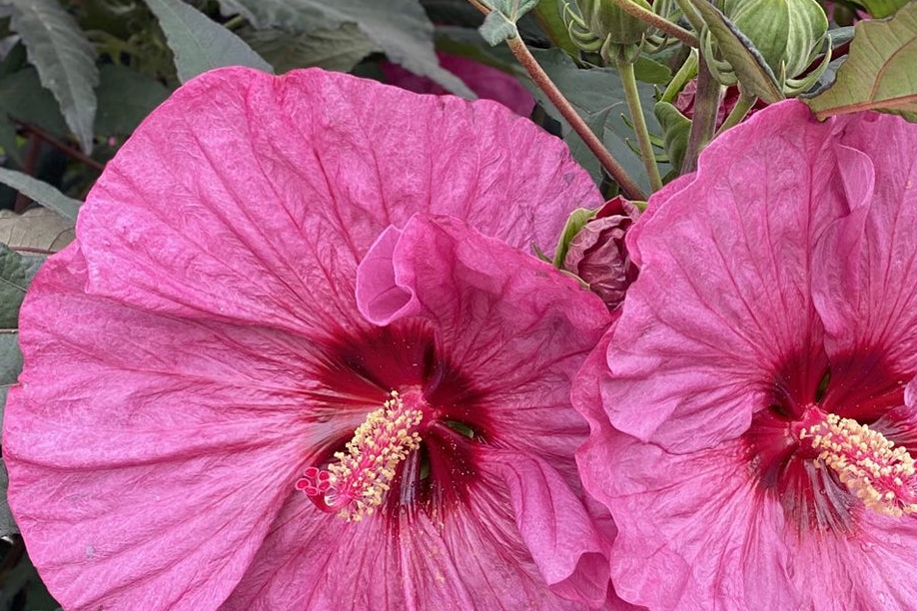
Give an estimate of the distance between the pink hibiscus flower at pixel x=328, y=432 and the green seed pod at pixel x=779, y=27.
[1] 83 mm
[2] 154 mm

2

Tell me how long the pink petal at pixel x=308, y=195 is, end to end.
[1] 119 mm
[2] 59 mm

1

